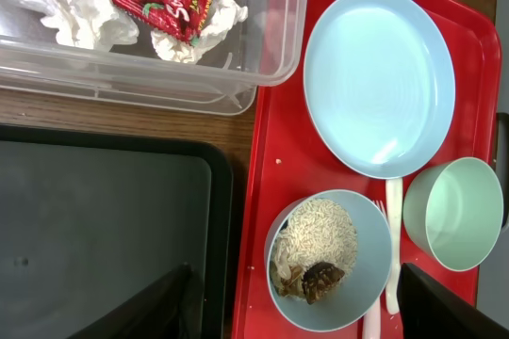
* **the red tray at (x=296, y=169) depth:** 11.3 inches
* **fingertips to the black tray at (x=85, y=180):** 7.8 inches
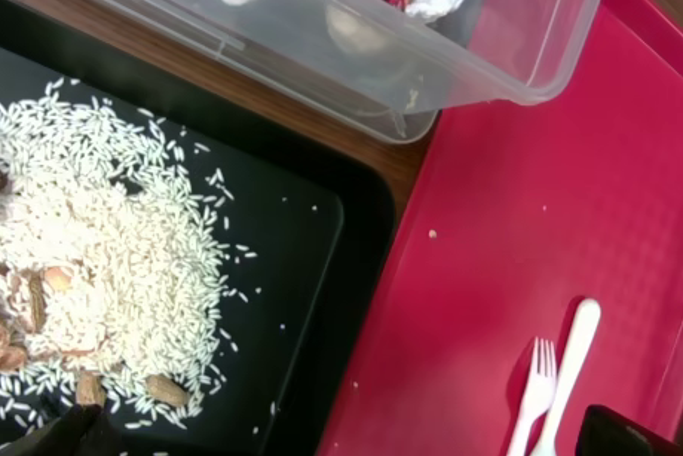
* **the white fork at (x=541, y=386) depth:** 12.9 inches
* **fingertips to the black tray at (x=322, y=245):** 6.6 inches
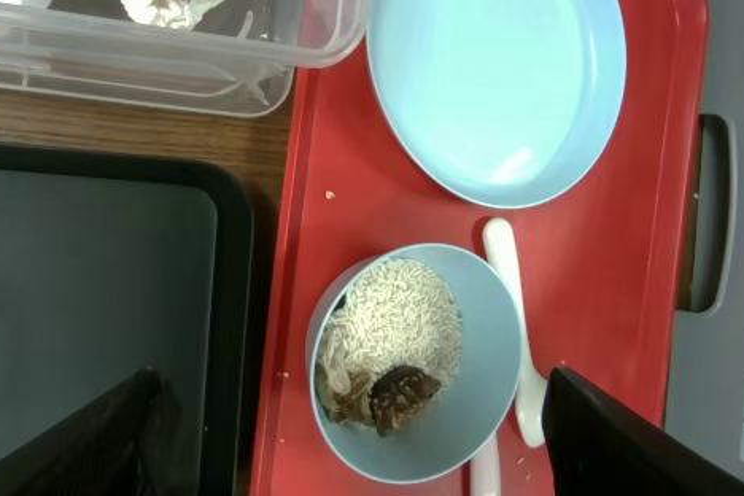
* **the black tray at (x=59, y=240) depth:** 9.0 inches
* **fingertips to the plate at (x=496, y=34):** 10.8 inches
